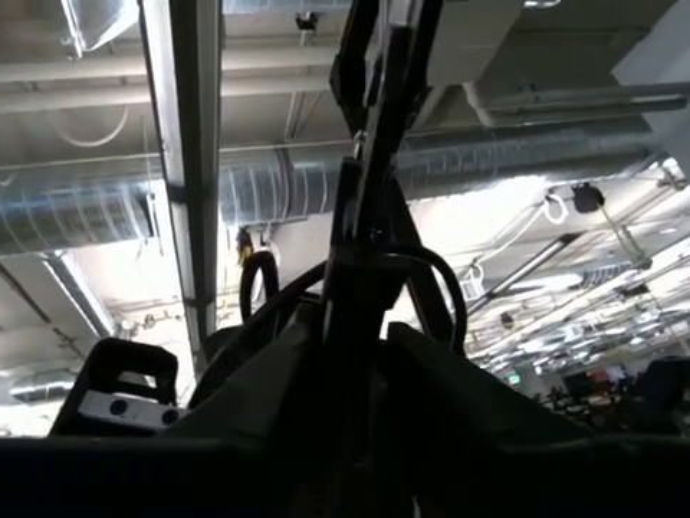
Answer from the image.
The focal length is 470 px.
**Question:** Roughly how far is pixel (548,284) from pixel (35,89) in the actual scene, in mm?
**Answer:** 5793 mm.

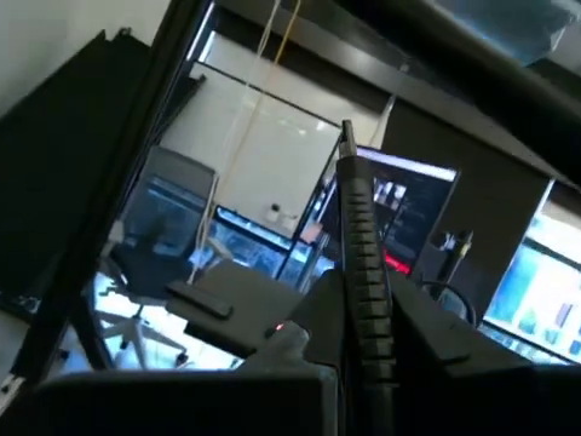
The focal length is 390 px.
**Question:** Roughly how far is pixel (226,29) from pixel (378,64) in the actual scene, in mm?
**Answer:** 1222 mm.

